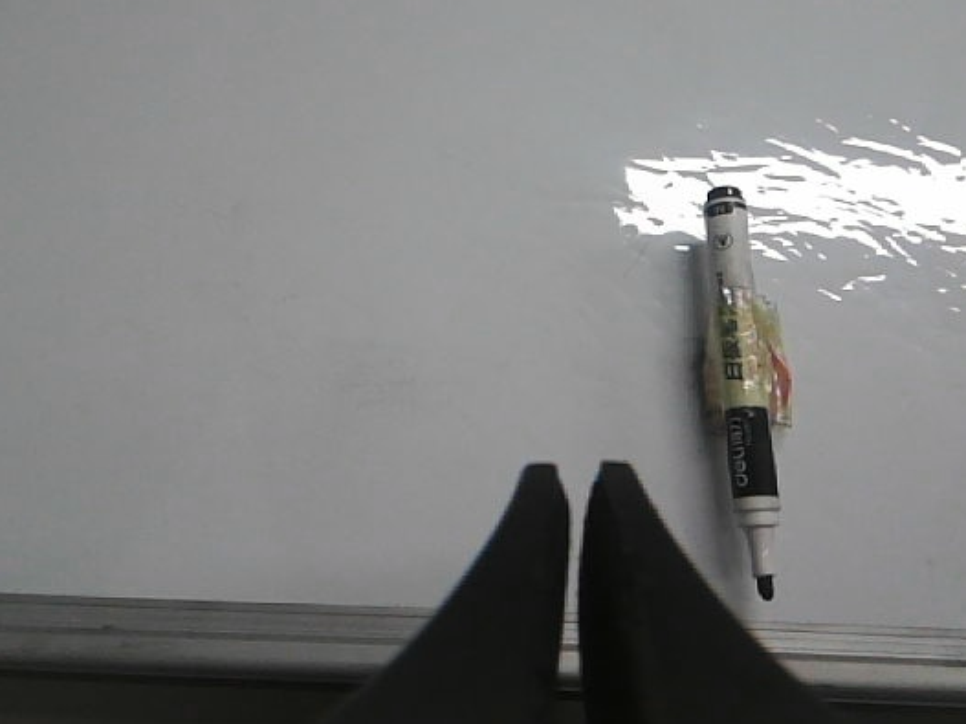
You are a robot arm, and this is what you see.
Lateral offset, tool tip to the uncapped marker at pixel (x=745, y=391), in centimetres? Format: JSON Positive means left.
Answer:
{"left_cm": -5.5}
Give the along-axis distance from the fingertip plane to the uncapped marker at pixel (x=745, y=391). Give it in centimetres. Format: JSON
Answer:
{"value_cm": 16.0}
